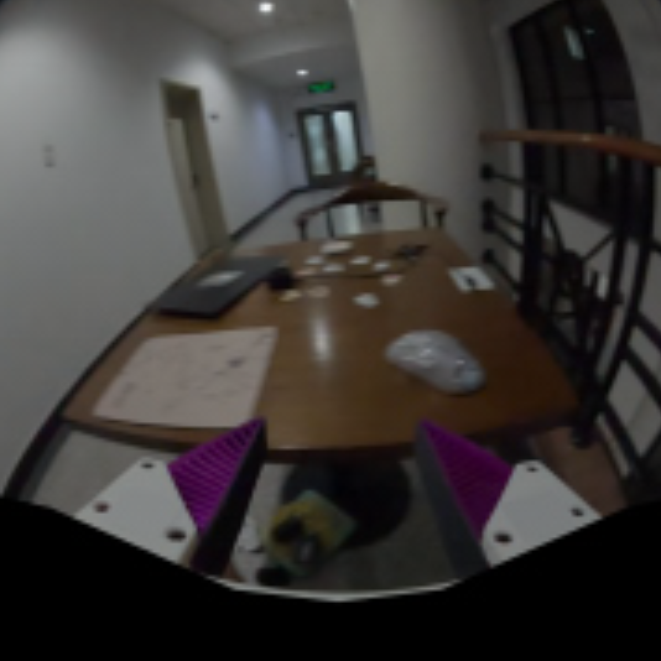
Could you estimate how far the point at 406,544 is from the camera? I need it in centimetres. Roughly 82.8 centimetres from the viewpoint.
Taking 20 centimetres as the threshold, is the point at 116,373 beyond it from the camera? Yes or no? Yes
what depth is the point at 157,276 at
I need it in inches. That's 102.1 inches.
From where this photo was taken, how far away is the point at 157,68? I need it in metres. Its depth is about 1.959 metres.
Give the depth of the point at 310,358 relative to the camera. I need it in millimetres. About 437 millimetres.
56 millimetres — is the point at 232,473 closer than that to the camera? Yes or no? No
